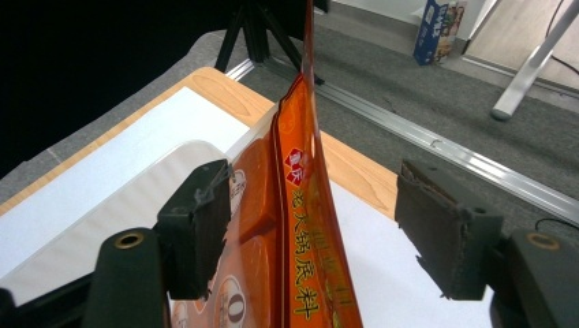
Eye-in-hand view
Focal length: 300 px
Find the distance between pixel <403, 32> and the camera. Measure in cm. No need to be exact. Just the number.

147

Depth-wise, pixel <473, 103> or pixel <228, 19>: which comes first?

pixel <473, 103>

Is pixel <433, 239> located more distant from the camera compared to pixel <346, 89>? Yes or no?

No.

distance camera pixel <68, 142>
Measure in cm. No need to be exact. Just the number.

127

For the log: distance between pixel <228, 19> and pixel <68, 142> in cm? No need to be exact. Just the number.

91

Depth estimate for pixel <522, 19>, please. Measure in cm. No need to be exact. Just the number.

149

Determine the distance from pixel <346, 89> to pixel <522, 19>. Measure in cm. No need to be exact. Just the number.

101

